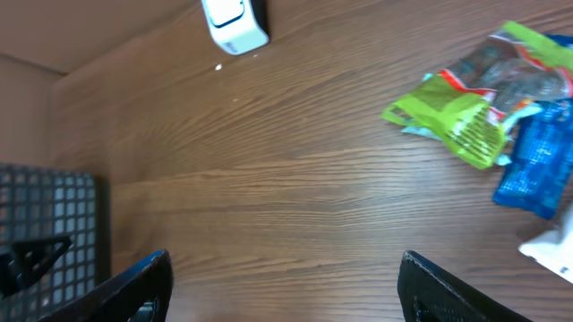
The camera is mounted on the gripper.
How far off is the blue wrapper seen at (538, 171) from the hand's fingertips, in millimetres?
335 millimetres.

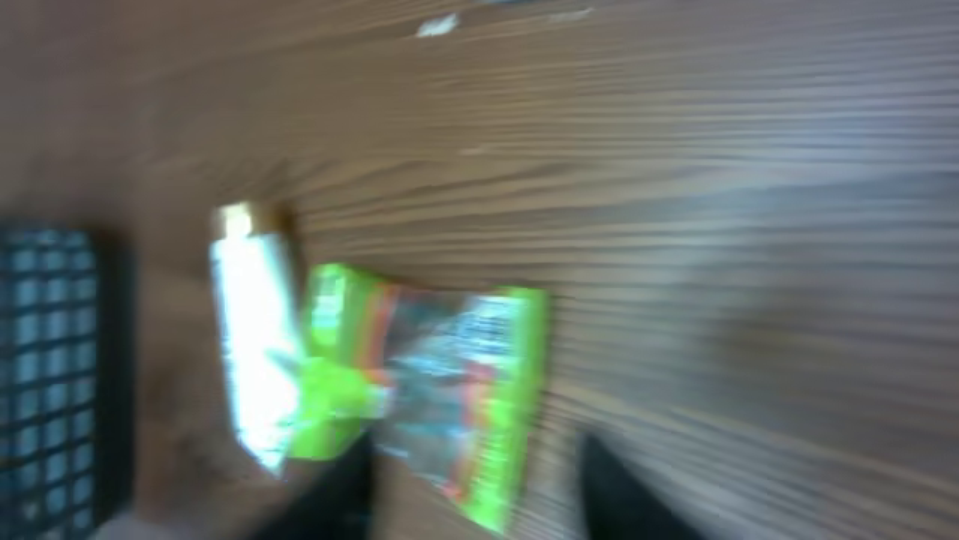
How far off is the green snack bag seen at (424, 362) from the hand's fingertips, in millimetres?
198 millimetres.

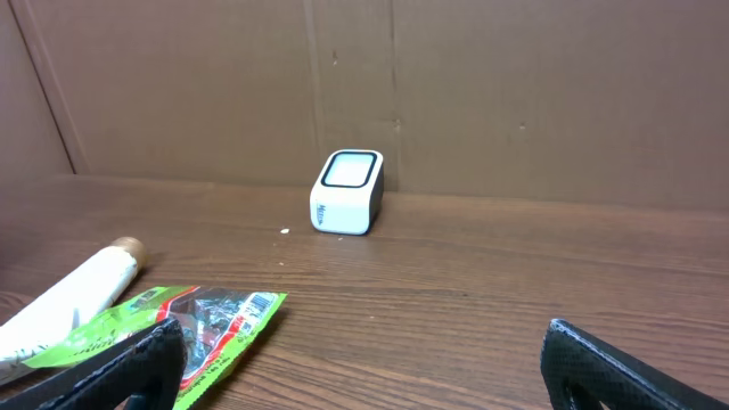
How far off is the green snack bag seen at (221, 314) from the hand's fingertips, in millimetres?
298 millimetres.

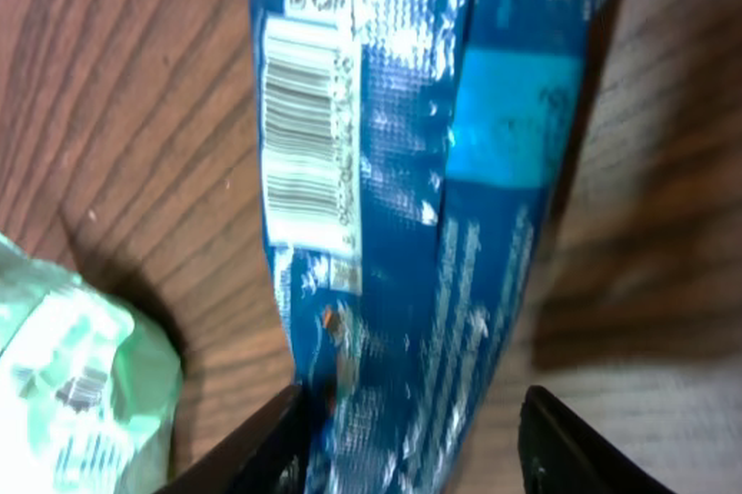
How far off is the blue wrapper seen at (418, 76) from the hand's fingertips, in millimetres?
65 millimetres.

